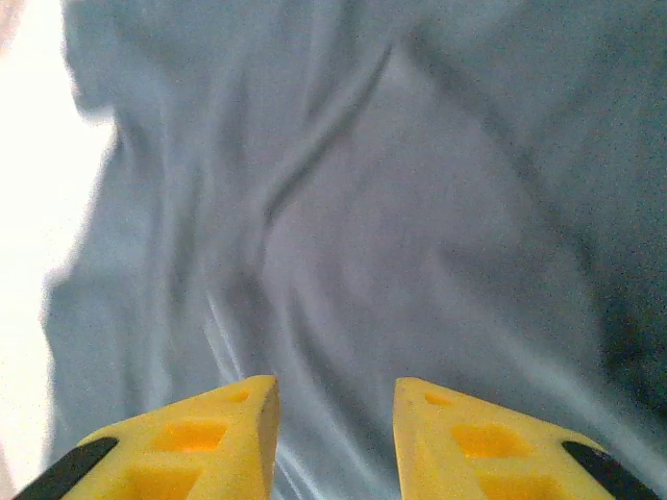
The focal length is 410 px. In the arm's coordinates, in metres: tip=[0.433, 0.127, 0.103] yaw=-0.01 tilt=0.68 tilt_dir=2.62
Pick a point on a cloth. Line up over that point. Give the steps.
Cloth: pixel (360, 195)
Spot straight below the gripper: (459, 308)
Gap right in the picture ≈ -0.045 m
Gap up in the picture ≈ 0.045 m
Picture right, in the arm's axes = (cos(yaw), sin(yaw)) = (cos(-0.01), sin(-0.01)) = (1.000, -0.010)
Picture up, in the arm's axes = (-sin(yaw), cos(yaw)) = (0.010, 1.000)
Move = gap right × picture right + gap up × picture up = -0.045 × (1.000, -0.010) + 0.045 × (0.010, 1.000) = (-0.045, 0.045) m
Goal = tip + move = (0.433, 0.127) + (-0.045, 0.045) = (0.388, 0.172) m
Distance to move = √((-0.045)² + 0.045²) = 0.064 m
Already lined up (within 0.02 m)? 0.064 ≥ 0.02, so no
